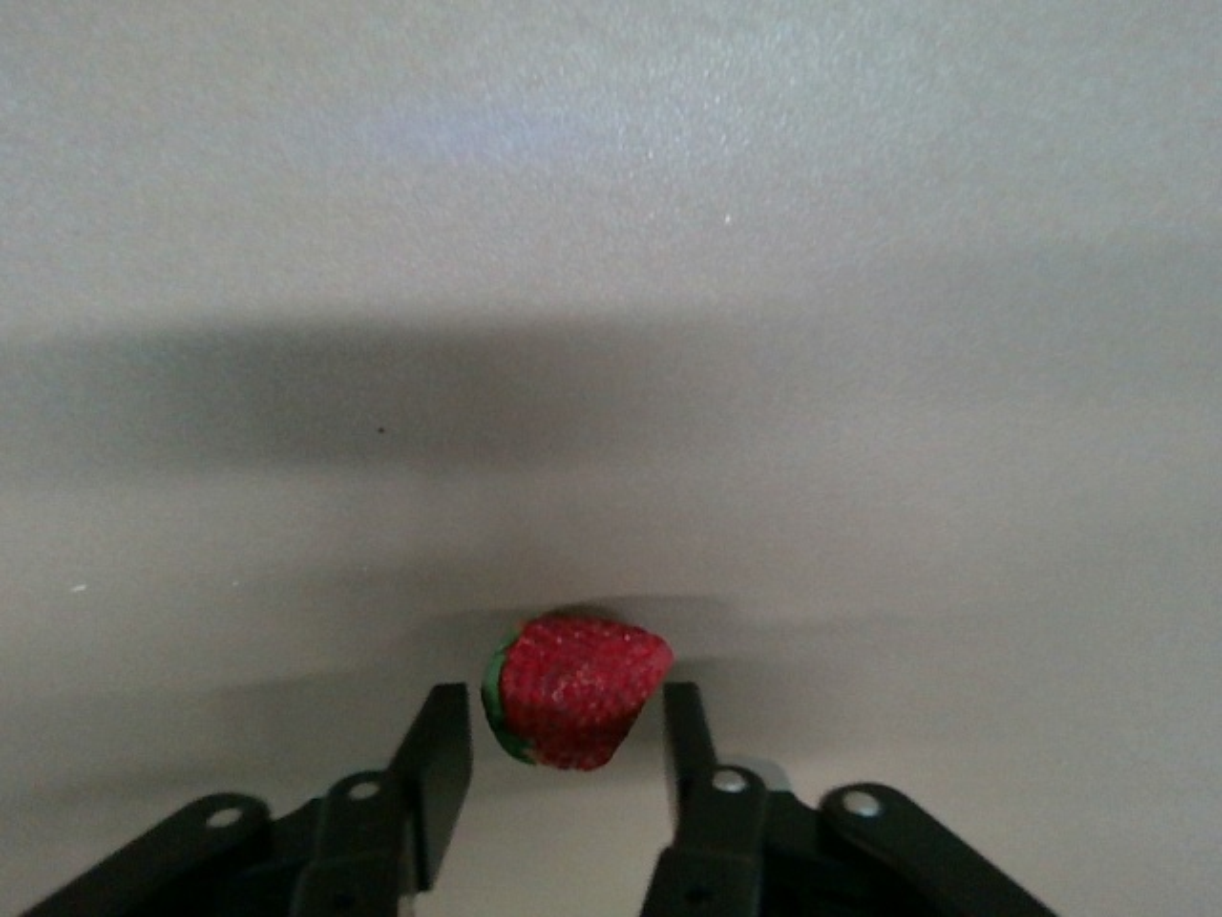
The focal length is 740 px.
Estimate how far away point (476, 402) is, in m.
0.148
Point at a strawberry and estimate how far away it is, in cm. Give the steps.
Location: (569, 682)
Edges: (519, 757), (609, 622)
Apparent span = sqrt((609 - 519)^2 + (757 - 622)^2) = 162 px
Actual span ≈ 3.2 cm
Depth = focal length * actual span / apparent span = 740 * 3.2 / 162 = 14.6 cm
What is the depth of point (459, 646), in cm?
16.3
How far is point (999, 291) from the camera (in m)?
0.147
